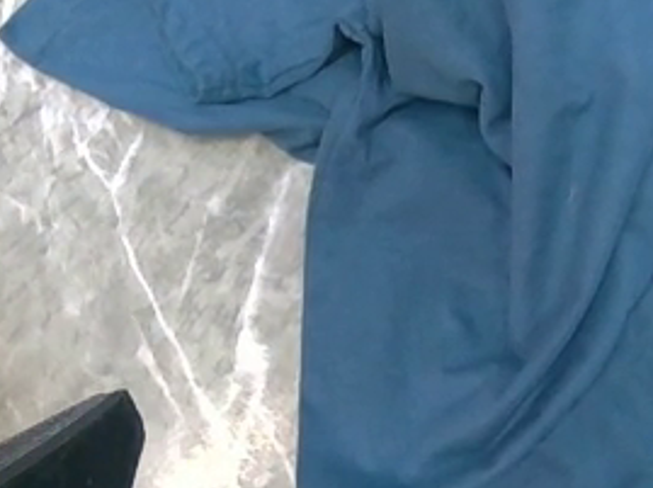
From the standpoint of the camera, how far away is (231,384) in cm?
40.9

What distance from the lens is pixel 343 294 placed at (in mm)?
411

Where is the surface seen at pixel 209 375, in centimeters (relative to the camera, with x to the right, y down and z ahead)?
(-4.9, 5.6, 41.0)

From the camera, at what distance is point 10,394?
0.412 meters

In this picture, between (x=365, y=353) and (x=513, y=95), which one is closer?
(x=513, y=95)

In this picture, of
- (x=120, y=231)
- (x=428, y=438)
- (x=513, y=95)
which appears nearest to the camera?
(x=513, y=95)

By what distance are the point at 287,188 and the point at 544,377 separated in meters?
0.142

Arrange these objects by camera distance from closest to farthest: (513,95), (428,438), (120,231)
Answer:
(513,95), (428,438), (120,231)

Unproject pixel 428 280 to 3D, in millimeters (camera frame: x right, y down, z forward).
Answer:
(45, 16, 409)

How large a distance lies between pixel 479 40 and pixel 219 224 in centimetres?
14.1

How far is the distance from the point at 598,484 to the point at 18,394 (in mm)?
248

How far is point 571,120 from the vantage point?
0.354 meters

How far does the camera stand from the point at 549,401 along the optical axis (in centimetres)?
36.9

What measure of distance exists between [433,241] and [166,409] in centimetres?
13.4

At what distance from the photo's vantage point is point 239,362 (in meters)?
0.411

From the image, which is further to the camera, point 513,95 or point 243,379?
point 243,379

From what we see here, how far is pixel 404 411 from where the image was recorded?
0.395 metres

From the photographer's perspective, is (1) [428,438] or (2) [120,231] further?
(2) [120,231]

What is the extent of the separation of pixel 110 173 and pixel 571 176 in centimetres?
20.2

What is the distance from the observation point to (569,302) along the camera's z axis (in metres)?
0.361

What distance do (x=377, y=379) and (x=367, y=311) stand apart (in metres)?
0.030

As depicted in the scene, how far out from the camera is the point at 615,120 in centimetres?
35.2

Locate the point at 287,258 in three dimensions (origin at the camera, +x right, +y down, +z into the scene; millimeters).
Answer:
(-16, 7, 421)
